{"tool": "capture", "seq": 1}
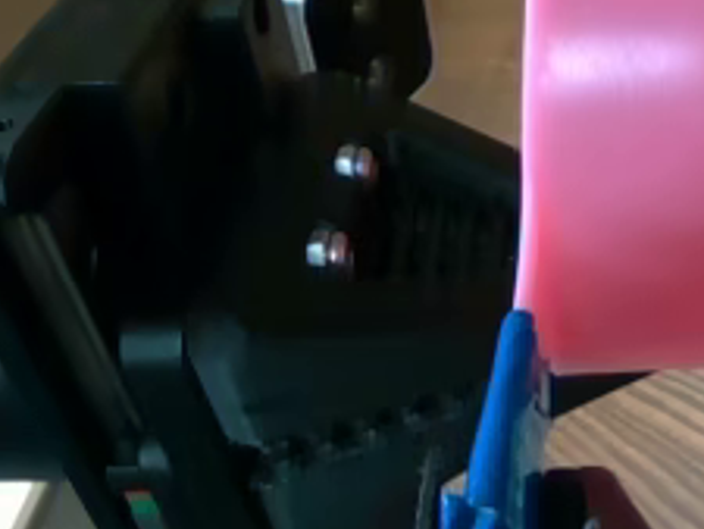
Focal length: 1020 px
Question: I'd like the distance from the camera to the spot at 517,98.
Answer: Approx. 24.2 in

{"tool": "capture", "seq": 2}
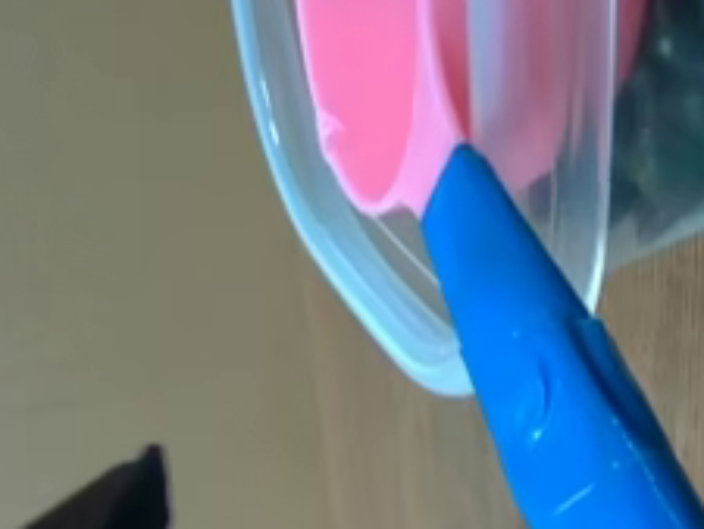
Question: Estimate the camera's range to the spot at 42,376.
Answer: Approx. 21.3 in

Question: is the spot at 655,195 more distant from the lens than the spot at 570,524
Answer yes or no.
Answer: Yes

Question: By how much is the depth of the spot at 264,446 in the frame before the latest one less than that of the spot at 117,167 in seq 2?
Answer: 14.0 in

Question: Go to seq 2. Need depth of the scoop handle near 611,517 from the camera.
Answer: Approx. 3.1 in

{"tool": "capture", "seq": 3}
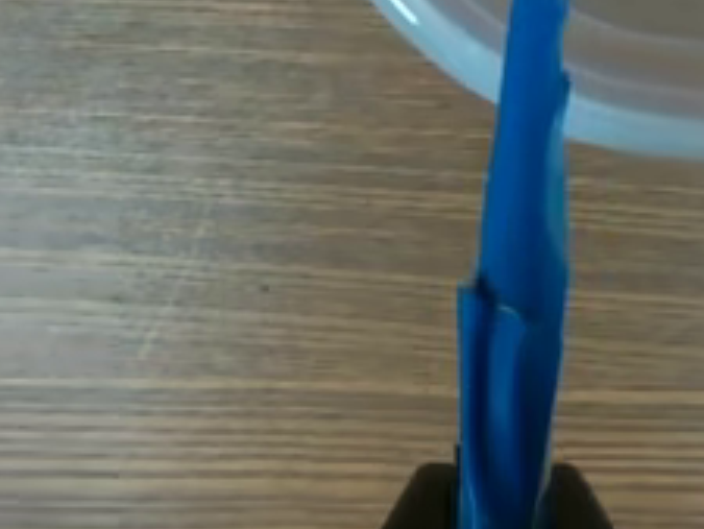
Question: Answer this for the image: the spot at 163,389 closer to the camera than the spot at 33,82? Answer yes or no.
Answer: No

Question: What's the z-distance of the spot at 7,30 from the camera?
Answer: Approx. 7.5 in

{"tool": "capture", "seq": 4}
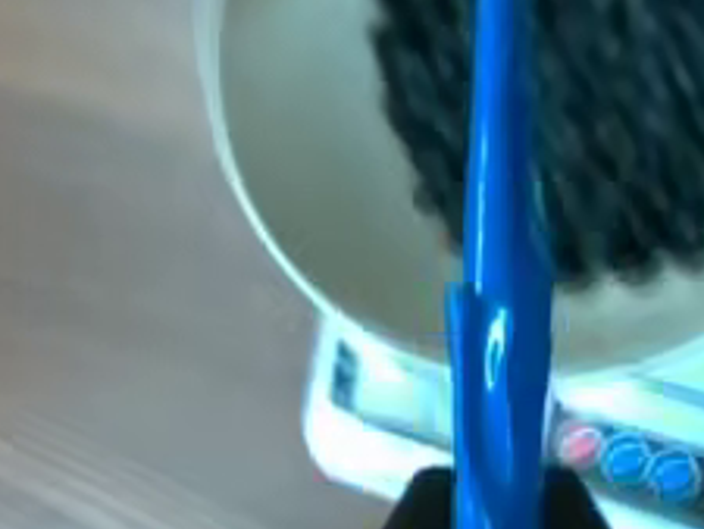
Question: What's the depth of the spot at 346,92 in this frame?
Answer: Approx. 11.3 in

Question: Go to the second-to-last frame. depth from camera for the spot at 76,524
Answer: Approx. 10.6 in

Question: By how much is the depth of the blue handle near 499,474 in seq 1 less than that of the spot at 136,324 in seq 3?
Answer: 5.7 in

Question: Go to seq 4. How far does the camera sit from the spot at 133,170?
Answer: Approx. 15.8 in

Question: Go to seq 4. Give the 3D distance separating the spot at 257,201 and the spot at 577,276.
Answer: Approx. 3.3 in

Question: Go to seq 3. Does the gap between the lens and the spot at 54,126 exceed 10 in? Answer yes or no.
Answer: No

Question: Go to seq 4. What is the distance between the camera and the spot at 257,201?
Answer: Approx. 10.0 in

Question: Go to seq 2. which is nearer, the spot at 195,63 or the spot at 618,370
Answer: The spot at 618,370

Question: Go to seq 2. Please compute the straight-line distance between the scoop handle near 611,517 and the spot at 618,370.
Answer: Approx. 0.5 in

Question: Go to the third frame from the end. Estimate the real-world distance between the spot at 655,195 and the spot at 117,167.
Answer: Approx. 16.2 in

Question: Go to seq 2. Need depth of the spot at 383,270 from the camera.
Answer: Approx. 6.7 in

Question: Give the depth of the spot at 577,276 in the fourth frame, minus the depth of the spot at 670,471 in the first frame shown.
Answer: -5.0 in

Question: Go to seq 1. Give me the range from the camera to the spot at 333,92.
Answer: Approx. 6.8 in

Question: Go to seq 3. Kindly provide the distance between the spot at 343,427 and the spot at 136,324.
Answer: Approx. 2.0 in

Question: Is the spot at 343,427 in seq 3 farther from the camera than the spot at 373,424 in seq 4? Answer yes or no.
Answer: No

